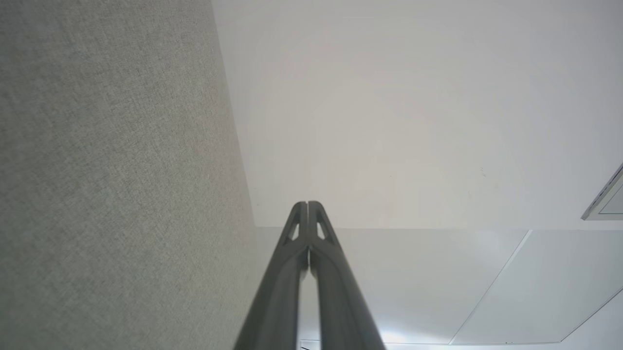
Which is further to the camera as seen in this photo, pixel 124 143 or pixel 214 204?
pixel 214 204

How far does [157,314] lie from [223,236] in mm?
132

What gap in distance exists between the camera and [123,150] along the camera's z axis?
15.7 centimetres

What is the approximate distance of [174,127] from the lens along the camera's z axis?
212mm

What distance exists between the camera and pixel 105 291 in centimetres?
14.5

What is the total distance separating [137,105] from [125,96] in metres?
0.011

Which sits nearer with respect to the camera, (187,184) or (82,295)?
(82,295)

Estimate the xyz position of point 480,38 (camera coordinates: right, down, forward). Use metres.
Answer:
(0.321, -0.241, 0.435)

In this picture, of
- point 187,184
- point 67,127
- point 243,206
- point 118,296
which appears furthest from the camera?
point 243,206

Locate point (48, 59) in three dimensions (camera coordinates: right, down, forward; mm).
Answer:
(-129, -53, 110)

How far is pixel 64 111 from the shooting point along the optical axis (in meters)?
0.119

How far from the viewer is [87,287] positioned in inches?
5.23

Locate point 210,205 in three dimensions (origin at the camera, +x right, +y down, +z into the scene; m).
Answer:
(-0.119, 0.047, 0.283)

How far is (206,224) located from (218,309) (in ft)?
0.430

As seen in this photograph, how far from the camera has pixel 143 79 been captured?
0.175m

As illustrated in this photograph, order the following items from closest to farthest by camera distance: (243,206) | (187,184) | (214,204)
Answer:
(187,184), (214,204), (243,206)

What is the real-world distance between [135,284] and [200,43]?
245 mm

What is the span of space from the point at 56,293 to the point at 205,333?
0.675ft

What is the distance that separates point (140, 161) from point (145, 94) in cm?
5.2

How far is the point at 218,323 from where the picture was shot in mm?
314

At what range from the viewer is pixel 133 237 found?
16.5cm

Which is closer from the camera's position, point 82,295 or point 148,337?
point 82,295

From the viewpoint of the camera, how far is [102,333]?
143 mm
